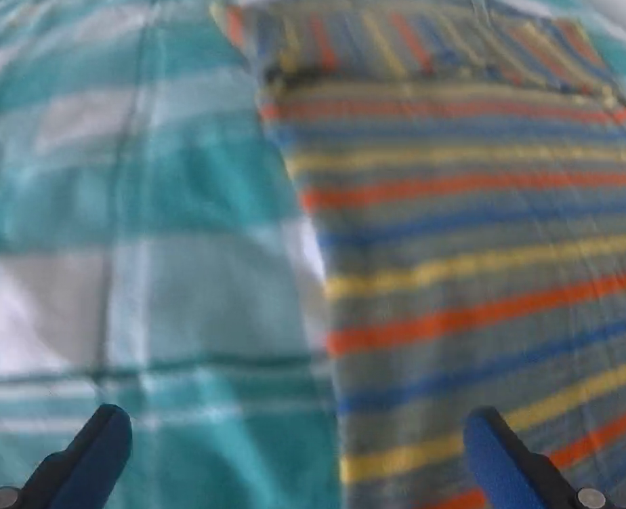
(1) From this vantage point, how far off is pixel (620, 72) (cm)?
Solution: about 37.4 cm
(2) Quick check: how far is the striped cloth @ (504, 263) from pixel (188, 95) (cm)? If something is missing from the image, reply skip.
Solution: about 24.3 cm
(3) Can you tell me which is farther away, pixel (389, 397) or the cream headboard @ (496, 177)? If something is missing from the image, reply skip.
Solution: skip
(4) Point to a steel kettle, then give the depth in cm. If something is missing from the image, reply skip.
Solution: skip
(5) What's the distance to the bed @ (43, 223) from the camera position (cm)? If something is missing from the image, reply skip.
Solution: about 21.4 cm
